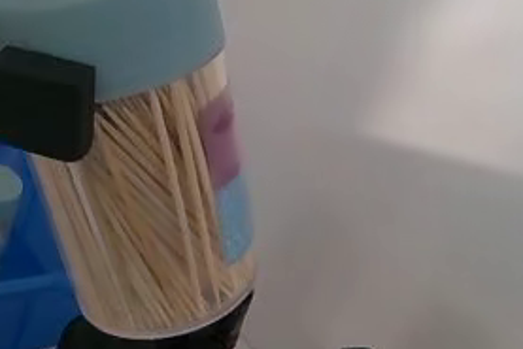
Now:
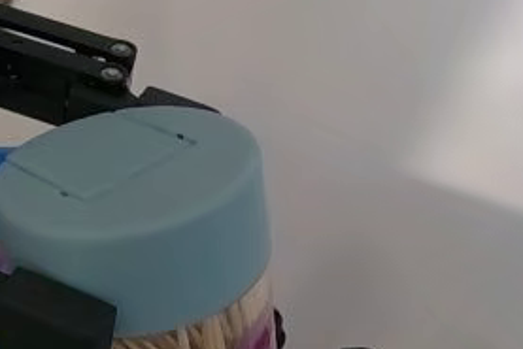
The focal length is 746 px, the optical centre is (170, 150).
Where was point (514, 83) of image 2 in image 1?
[458, 41]
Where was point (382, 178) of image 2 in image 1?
[340, 141]
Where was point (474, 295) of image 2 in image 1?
[431, 245]
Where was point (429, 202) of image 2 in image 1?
[385, 161]
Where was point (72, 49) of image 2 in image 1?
moved
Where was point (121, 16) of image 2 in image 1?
out of view
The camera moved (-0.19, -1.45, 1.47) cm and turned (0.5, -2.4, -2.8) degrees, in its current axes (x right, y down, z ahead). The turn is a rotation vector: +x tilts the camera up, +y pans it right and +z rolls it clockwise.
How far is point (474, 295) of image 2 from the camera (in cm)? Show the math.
Same point in image 1: (431, 245)
Lens distortion: small
With the camera's turn undone = (431, 245) rotated by (-0.5, 2.4, 2.8) degrees = (462, 267)
Shift in y = 267 − 295 = -28 px
Pixels from centre = 267 − 150 = 117 px
Depth = (focal length × move down − pixels from centre × move ahead) / shift = (746 × (-1.45) − 117 × 1.47) / (-28) = (-1081.7 − 171.99) / (-28) = -1253.69 / (-28) = 44.8 cm
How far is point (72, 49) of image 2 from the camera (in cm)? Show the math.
Same point in image 1: it moved, so can't triangulate
Depth ≈ 18.0 cm
